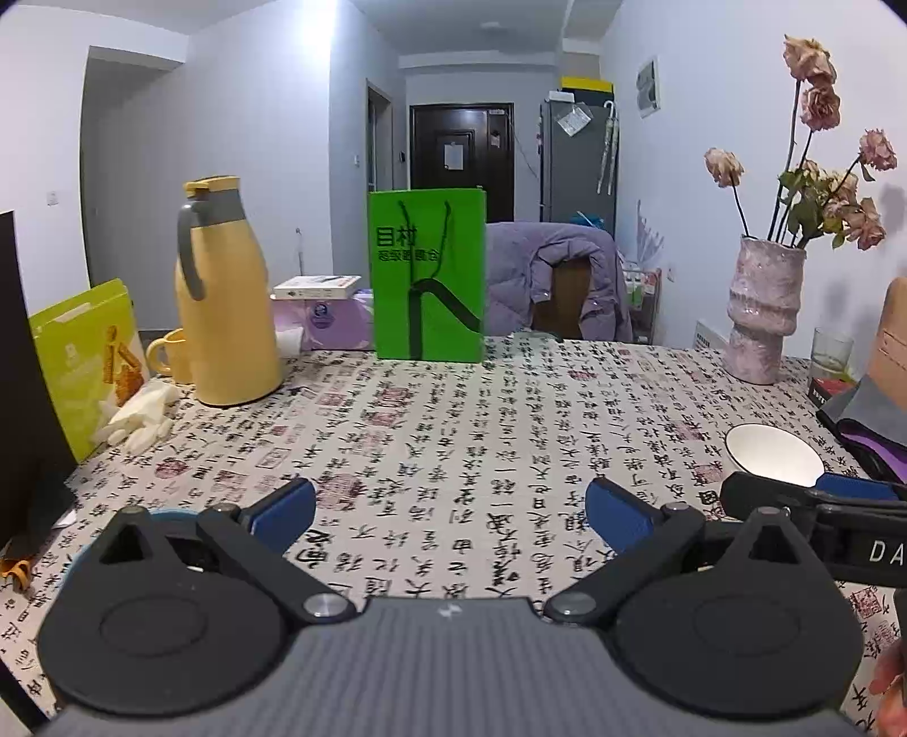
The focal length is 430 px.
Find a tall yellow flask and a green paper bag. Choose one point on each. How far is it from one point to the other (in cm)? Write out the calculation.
Tall yellow flask: at (221, 272), depth ≈ 48.0 cm
Green paper bag: at (426, 236), depth ≈ 62.0 cm
Difference in the image plane ≈ 27.0 cm
Depth difference = 62.0 - 48.0 = 14.0 cm
Total distance = √(difference in the image plane² + depth difference²) = √(27.0² + 14.0²) = 30.4 cm
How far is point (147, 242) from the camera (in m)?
2.858
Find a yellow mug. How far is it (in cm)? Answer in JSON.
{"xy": [174, 344], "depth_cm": 59.5}
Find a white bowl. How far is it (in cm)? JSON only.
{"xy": [766, 451], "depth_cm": 35.6}
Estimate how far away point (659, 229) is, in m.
1.980
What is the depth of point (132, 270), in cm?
296.4
